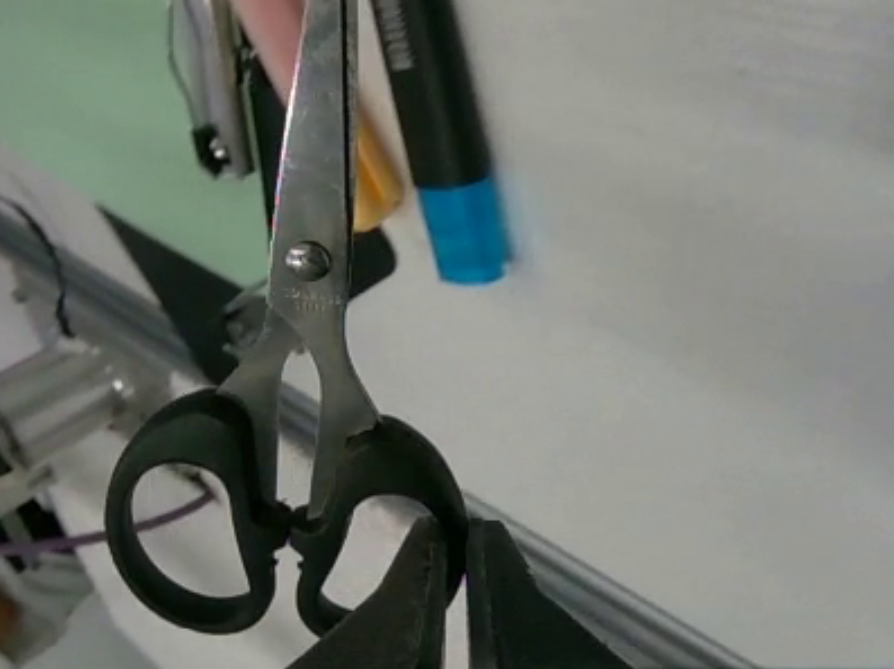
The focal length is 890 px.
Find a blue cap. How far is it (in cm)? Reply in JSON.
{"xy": [462, 215], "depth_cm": 26.7}
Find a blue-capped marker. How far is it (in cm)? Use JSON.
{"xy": [422, 46], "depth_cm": 24.4}
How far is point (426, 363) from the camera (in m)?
0.347
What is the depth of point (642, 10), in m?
0.206
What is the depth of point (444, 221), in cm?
27.1
